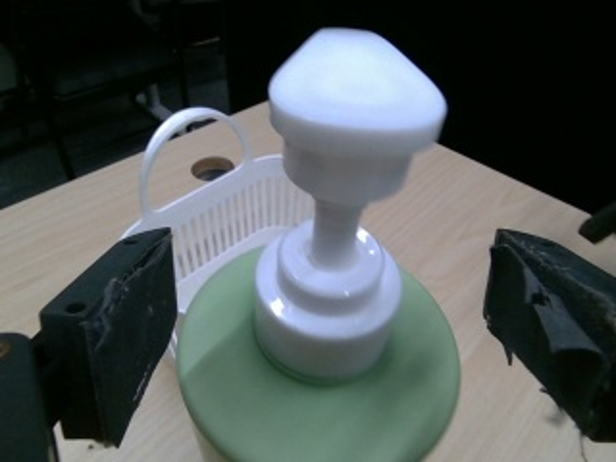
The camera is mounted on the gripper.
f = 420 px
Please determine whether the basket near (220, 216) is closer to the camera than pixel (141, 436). nope
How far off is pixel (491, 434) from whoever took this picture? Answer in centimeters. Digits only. 28.4
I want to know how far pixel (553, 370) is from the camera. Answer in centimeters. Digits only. 7.6
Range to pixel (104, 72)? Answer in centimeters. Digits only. 113.9
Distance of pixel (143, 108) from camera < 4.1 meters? yep
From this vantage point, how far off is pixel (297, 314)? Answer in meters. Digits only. 0.097
